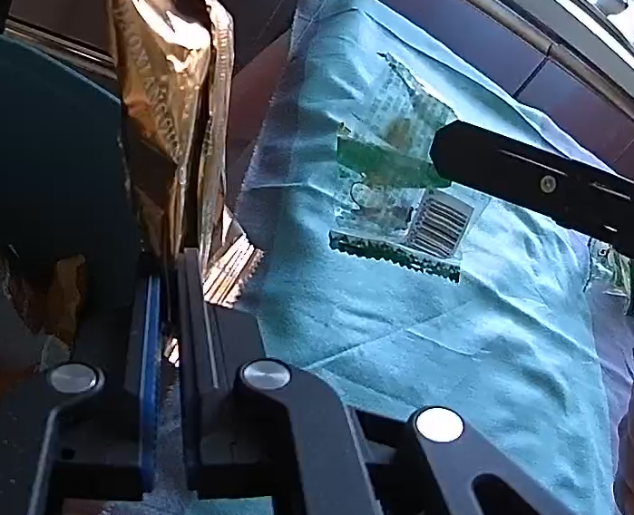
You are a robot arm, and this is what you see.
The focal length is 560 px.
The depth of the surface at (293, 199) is 251 mm.
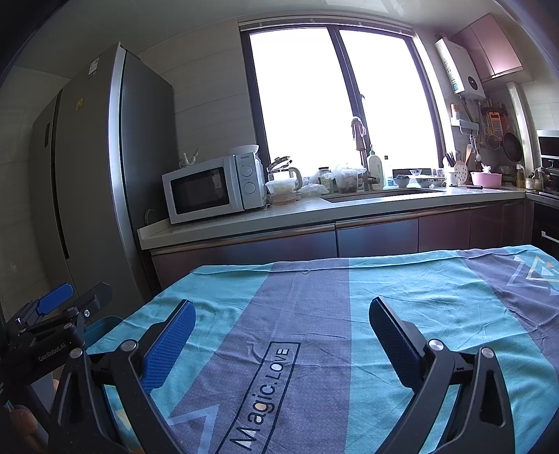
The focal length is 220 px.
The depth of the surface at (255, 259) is 729 mm.
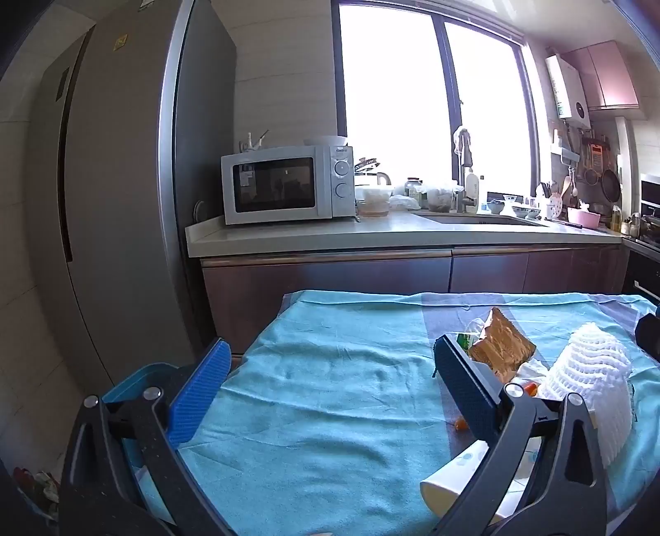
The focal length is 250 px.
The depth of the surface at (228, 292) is 662 mm.
